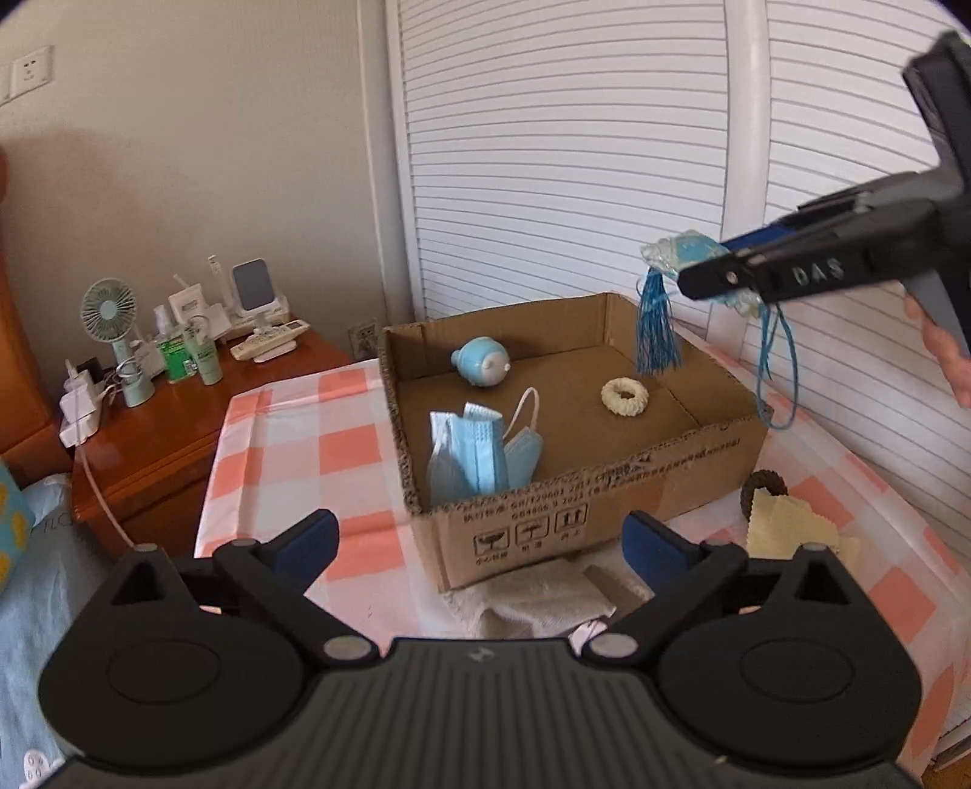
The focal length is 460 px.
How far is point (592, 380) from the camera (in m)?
0.440
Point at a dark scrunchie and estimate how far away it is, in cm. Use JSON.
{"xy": [766, 484], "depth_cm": 28.7}
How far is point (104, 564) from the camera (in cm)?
43.7
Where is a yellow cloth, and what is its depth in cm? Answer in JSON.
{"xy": [789, 528], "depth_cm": 26.1}
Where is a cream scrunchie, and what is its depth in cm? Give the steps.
Pixel: (625, 396)
Opposite edges: (601, 389), (647, 404)
Apparent size = √((647 - 601)² + (404 - 389)²) = 48 px
Actual size ≈ 4.2 cm
Distance from the camera = focal length · actual size / apparent size = 460 · 4.2 / 48 = 40.2 cm
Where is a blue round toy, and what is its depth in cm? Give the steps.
Pixel: (482, 363)
Opposite edges: (462, 376), (505, 348)
Apparent size = √((505 - 462)² + (376 - 348)²) = 51 px
Actual size ≈ 4.7 cm
Distance from the camera = focal length · actual size / apparent size = 460 · 4.7 / 51 = 42.4 cm
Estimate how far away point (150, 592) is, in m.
0.072
